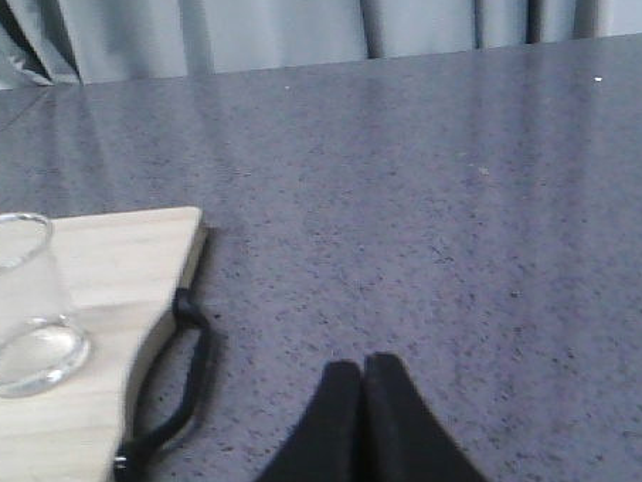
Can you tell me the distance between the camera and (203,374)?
0.309m

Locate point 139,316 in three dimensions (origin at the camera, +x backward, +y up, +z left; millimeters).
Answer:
(-331, -35, 84)

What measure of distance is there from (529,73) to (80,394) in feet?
1.594

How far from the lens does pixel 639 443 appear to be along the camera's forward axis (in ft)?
0.836

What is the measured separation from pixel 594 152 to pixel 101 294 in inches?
13.00

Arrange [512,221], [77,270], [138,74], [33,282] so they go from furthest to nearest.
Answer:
[138,74], [512,221], [77,270], [33,282]

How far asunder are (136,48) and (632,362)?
592mm

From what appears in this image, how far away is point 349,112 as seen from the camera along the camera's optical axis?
581 millimetres

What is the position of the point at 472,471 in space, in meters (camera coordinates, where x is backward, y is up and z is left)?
(-0.080, -0.027, -0.018)

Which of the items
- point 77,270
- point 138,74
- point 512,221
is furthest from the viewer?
point 138,74

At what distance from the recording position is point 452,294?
34.6cm

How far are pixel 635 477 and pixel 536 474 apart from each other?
3.4cm

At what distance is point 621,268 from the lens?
1.142 ft

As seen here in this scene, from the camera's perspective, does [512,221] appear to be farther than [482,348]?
Yes

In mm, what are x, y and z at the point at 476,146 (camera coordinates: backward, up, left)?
(-496, 69, -113)

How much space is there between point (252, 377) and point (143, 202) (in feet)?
0.679

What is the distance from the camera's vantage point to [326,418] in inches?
3.66

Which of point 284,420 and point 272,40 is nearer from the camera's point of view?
point 284,420

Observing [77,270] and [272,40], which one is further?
[272,40]

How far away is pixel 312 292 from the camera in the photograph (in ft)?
1.187

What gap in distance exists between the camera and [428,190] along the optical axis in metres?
0.445

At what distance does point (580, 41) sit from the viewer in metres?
0.682

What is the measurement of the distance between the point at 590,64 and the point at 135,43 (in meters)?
0.449
